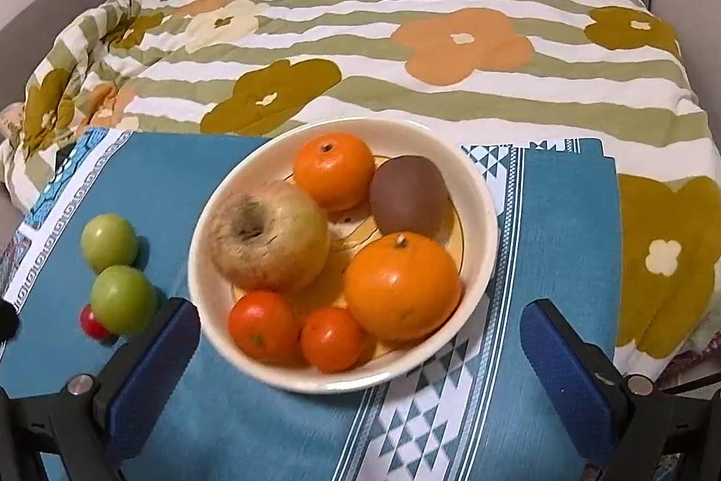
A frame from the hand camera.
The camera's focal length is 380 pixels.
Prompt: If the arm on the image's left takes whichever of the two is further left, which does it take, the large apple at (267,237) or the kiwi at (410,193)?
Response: The large apple.

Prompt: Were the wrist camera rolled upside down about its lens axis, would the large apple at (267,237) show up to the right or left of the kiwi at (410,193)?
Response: Right.

